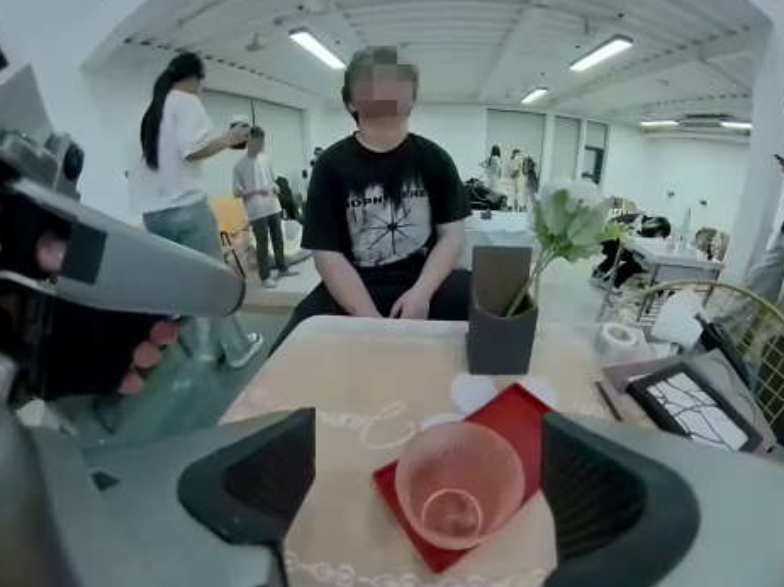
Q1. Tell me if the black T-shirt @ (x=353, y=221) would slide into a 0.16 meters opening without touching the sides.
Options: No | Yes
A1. No

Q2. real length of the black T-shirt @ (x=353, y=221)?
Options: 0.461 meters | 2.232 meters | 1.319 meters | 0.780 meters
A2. 0.461 meters

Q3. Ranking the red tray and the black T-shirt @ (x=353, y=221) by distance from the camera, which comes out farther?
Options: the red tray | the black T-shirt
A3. the black T-shirt

